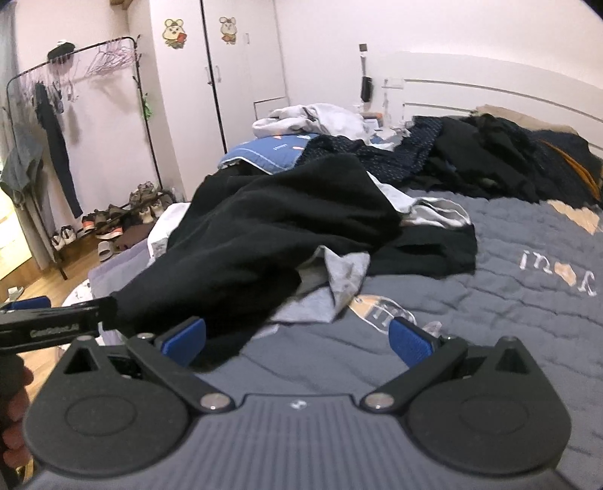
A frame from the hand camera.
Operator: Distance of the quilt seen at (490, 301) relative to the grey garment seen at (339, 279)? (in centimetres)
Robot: Close to 22.7 cm.
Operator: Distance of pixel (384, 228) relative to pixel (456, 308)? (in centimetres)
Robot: Close to 17.4 cm.
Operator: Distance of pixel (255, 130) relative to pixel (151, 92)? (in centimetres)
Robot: Close to 110.9 cm.
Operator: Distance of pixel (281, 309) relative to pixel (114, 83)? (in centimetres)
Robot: Close to 222.8 cm.
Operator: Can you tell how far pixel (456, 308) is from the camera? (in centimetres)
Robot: The depth is 33.5 cm.
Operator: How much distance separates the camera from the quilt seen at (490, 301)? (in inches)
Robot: Somewhere near 13.0 in.
